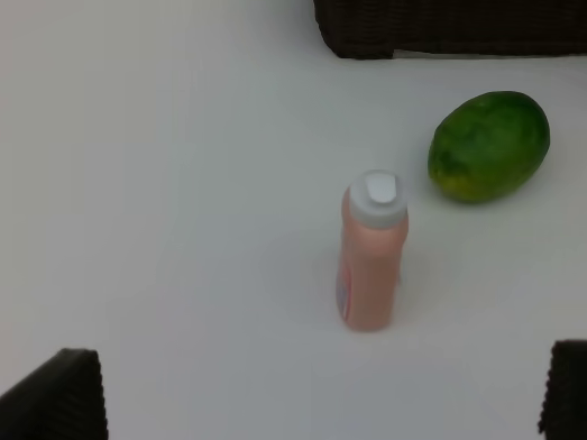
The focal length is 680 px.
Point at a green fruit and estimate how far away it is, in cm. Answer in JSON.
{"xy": [488, 146], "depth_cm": 40.9}
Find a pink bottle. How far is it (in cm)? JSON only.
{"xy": [372, 254], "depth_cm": 33.0}
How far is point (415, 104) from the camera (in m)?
0.514
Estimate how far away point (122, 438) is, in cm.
35.9
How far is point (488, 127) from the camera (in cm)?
41.0
